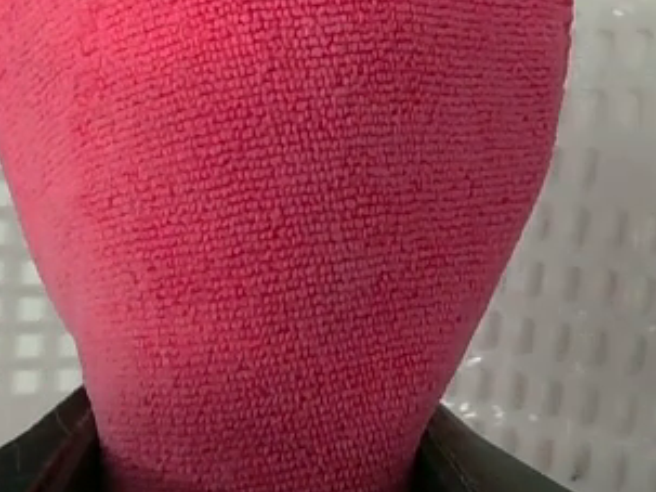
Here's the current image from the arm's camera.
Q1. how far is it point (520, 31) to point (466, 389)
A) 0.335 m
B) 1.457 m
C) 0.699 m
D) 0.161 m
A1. D)

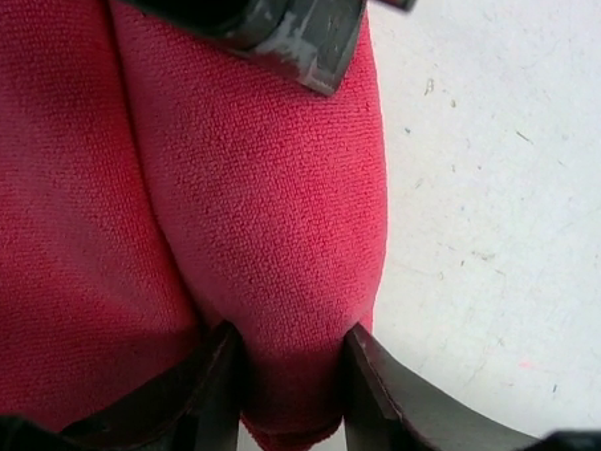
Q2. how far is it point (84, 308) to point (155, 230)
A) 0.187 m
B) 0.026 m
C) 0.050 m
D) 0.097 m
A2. B)

